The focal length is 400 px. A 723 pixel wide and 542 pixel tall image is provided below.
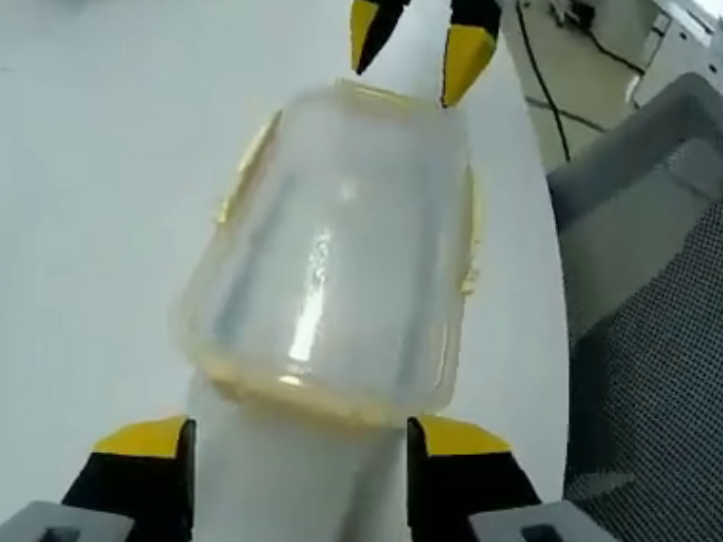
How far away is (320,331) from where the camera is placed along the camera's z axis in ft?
0.724

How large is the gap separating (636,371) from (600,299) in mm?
68

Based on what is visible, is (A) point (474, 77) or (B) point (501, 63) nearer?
(A) point (474, 77)

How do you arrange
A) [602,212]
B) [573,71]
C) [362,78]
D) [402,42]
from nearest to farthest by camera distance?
[602,212]
[362,78]
[402,42]
[573,71]

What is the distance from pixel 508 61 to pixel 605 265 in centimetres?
30.1

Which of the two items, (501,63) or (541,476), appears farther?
(501,63)

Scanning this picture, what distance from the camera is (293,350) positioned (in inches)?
8.36

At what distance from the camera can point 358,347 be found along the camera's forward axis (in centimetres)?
22.0

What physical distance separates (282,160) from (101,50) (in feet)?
0.906

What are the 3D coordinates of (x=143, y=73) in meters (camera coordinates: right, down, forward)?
(-0.206, -0.186, 0.310)

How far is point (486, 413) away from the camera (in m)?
0.213

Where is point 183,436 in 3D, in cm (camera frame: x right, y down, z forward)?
(-4.6, 4.5, 9.3)

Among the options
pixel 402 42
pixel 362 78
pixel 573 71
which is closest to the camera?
pixel 362 78

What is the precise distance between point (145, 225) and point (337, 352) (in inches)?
5.72

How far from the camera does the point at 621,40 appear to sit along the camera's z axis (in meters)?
2.594

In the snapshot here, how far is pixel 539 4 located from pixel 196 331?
4.191 meters

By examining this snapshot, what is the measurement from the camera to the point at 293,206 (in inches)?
10.23

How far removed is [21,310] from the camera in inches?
7.23

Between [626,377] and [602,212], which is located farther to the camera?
[602,212]

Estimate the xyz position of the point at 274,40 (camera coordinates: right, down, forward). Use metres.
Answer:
(-0.087, -0.239, 0.365)

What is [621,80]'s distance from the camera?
2447 mm

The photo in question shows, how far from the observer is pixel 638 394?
0.707ft

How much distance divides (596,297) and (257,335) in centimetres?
24.8
